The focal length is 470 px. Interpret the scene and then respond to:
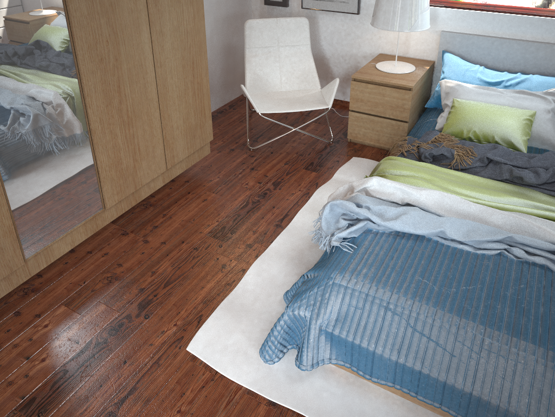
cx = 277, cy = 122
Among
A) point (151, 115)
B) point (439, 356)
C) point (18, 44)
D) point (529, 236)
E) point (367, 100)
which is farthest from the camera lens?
point (367, 100)

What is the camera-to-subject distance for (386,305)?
1.70 meters

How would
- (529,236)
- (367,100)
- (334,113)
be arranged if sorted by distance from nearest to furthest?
(529,236), (367,100), (334,113)

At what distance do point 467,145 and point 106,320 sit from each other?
2012 millimetres

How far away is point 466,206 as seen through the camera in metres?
2.11

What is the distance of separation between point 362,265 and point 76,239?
1.35 metres

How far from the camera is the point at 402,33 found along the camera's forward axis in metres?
3.62

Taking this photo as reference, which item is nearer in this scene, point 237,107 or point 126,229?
point 126,229

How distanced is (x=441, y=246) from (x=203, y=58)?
164 centimetres

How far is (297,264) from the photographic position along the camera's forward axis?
2260 mm

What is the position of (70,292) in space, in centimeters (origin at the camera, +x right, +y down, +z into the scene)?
(-94, 77, 215)

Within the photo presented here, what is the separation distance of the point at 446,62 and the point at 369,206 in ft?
5.53

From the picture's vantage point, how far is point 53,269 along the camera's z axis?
2.29 metres

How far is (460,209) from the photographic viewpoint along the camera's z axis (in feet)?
6.92

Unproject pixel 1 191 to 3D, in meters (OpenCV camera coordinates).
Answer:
(-1.07, 0.27, 1.83)

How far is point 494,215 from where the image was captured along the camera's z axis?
2045 millimetres

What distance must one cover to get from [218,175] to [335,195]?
0.98 m

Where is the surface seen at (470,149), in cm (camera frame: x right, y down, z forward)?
(103, 14, 252)

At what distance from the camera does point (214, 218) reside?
265 cm

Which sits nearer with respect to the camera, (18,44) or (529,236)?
(18,44)

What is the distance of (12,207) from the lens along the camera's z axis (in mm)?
1905

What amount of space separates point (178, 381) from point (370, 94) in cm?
213

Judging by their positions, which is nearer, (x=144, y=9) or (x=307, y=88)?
(x=144, y=9)
